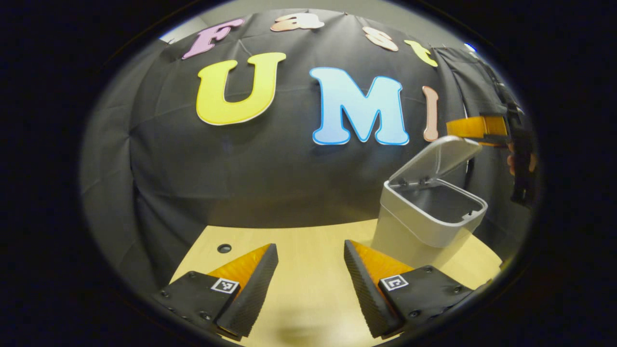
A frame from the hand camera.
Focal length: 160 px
Estimate the distance from the camera to the wooden table at pixel column 308, row 279. Use mm.

333

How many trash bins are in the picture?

Just one

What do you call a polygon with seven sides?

A heptagon

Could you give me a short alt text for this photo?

A fisheye view of gripper fingers over a wooden table, with colourful letters on a dark cloth behind it.

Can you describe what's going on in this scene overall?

A wide fisheye camera looks over a light wooden table where a pale bin stands with its lid open. Two black and orange gripper fingers reach in from the bottom, and another orange and black gripper is near the bin on the right. Behind the table hangs a dark cloth decorated with large colourful letters.

